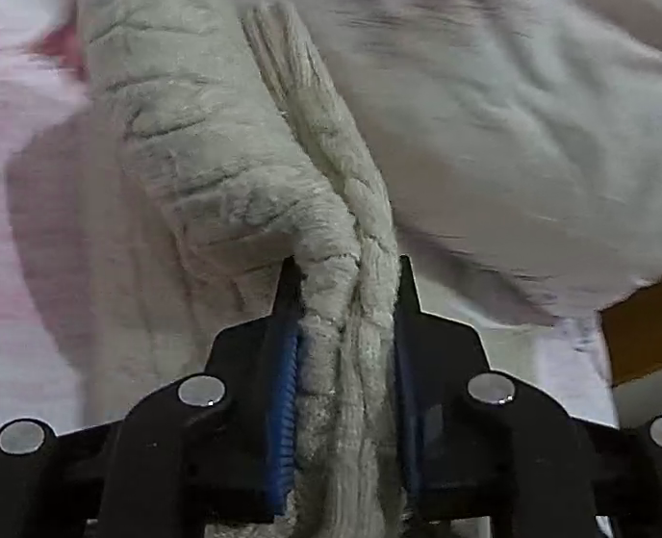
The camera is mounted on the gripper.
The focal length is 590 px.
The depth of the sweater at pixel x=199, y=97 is 0.12 m.
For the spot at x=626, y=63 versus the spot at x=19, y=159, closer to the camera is the spot at x=19, y=159.
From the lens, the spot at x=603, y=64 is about 0.28 m away.
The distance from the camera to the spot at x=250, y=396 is 0.09 m.
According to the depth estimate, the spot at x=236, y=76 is 0.12 m from the camera.
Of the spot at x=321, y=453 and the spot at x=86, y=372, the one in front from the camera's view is the spot at x=321, y=453.
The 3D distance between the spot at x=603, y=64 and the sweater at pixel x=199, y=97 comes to 0.25 m.
